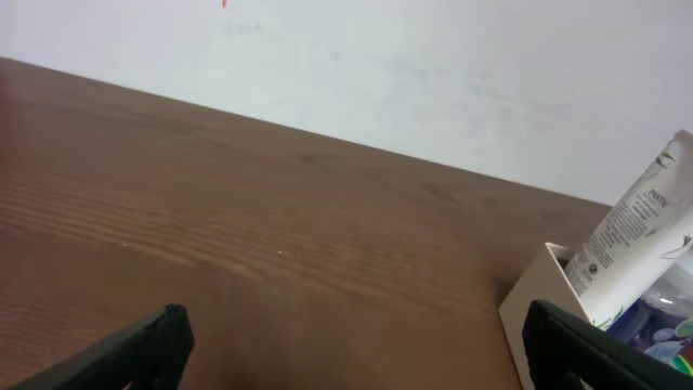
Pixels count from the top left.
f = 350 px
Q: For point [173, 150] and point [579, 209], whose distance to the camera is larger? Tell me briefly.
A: Point [579, 209], by depth.
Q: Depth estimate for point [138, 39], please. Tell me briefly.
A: Its depth is about 54.1 cm.
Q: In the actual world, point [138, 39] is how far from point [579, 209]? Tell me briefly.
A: I'd say 78.7 cm.
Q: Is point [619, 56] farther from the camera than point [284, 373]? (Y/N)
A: Y
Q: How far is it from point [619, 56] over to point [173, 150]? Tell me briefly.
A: Around 65.7 cm, point to point.
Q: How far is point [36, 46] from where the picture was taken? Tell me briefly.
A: Maybe 55.3 cm.
